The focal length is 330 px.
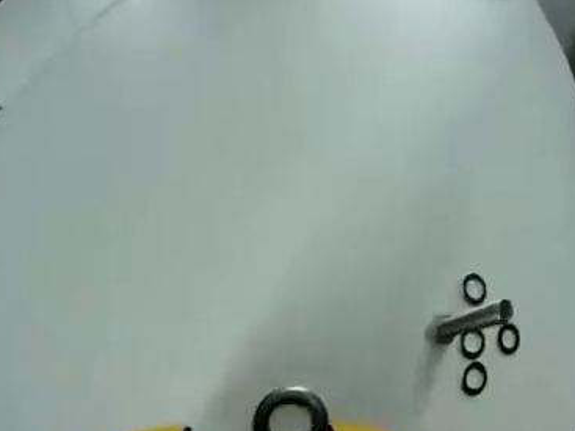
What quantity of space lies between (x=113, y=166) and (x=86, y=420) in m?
0.163

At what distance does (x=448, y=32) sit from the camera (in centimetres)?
29.2

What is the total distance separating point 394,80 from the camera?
0.242 metres

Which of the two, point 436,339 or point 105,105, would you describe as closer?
point 436,339

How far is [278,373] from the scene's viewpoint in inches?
5.85

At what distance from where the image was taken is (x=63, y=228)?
18.2 centimetres

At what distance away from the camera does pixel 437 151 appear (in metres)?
0.212

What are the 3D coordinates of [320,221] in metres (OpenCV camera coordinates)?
(0.018, 0.003, 0.185)

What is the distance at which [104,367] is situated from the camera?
14.5cm

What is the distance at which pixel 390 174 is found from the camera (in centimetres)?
20.1

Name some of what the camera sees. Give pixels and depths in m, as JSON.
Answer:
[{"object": "large washer", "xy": [290, 420], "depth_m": 0.138}, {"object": "smaller bolt", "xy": [470, 322], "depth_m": 0.126}, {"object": "white table", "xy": [201, 165], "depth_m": 0.201}]

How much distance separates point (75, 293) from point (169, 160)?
10.2 centimetres

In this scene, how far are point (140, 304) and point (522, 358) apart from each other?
0.230 meters

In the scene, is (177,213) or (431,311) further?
(177,213)

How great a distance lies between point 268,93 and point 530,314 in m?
0.231

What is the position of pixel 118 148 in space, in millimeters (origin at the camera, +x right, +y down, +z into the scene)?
(-116, -52, 209)

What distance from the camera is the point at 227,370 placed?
149 millimetres

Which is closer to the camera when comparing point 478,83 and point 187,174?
point 187,174
